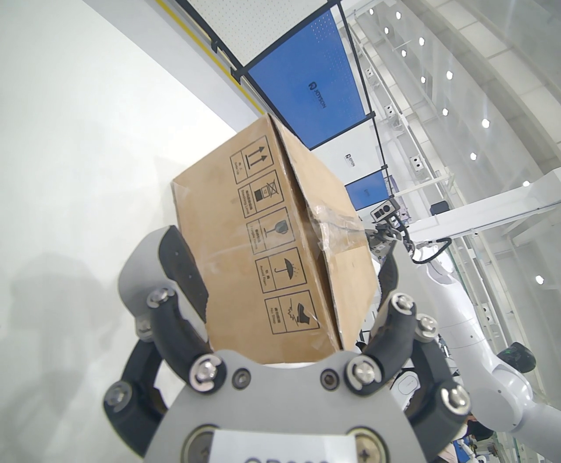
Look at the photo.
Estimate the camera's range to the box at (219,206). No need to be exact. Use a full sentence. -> Measured from the camera, the box at (219,206) is 23cm away.
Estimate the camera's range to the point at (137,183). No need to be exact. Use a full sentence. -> Measured from the camera, the point at (137,183) is 23cm away.
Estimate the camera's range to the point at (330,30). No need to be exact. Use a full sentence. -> Measured from the camera, the point at (330,30) is 181cm away.
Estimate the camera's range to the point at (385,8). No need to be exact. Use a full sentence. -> Measured from the camera, the point at (385,8) is 528cm away.
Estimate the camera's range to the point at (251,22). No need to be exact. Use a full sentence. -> Measured from the camera, the point at (251,22) is 170cm away.
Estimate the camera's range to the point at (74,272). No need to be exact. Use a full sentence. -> Measured from the camera, the point at (74,272) is 16cm away.
